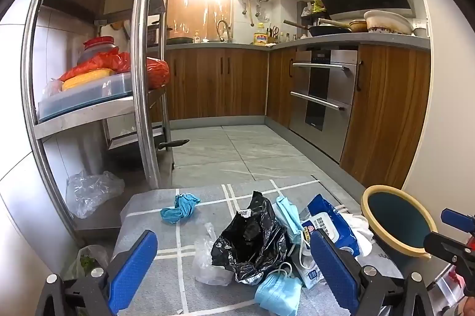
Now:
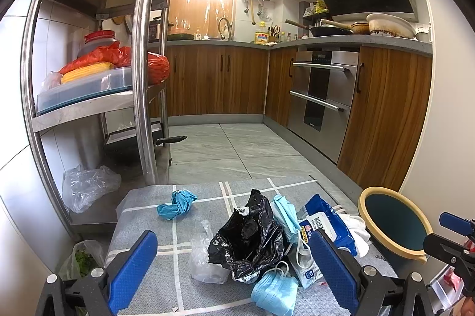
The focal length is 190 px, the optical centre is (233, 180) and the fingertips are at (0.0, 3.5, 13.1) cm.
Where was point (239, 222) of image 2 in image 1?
[241, 225]
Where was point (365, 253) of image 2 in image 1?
[368, 252]
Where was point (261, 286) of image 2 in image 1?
[265, 287]
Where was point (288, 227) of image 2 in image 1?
[291, 228]
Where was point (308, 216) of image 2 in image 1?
[310, 216]
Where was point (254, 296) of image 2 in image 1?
[258, 297]
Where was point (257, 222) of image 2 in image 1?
[259, 224]
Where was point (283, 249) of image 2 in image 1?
[286, 250]
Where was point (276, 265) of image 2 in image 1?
[279, 266]
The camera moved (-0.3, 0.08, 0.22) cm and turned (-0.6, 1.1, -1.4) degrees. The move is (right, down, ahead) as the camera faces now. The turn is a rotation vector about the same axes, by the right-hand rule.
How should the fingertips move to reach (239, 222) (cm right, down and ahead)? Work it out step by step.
In image 1: (241, 225)
Lens distortion: small
With the camera's turn undone = (241, 225) rotated by (0.6, -1.1, 1.4) degrees = (236, 223)
Parallax in x = 236 − 239 = -3 px, too small to triangulate
Depth ≈ 25.6 cm
Right of the camera ≈ 0.7 cm
Down from the camera ≈ 5.8 cm
From the fingertips = (right, down, depth) − fingertips = (0.7, 5.8, 25.6) − (0.0, 3.5, 13.1) = (0.7, 2.3, 12.5) cm
Is that point where the fingertips would close? no
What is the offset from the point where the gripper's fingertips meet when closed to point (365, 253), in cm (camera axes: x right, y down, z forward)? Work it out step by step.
In image 1: (368, 252)
Lens distortion: too large to triangulate
Depth ≈ 24.5 cm
Right of the camera ≈ 22.0 cm
Down from the camera ≈ 12.2 cm
From the fingertips = (right, down, depth) − fingertips = (22.0, 12.2, 24.5) − (0.0, 3.5, 13.1) = (22.0, 8.7, 11.4) cm
Is that point where the fingertips would close? no
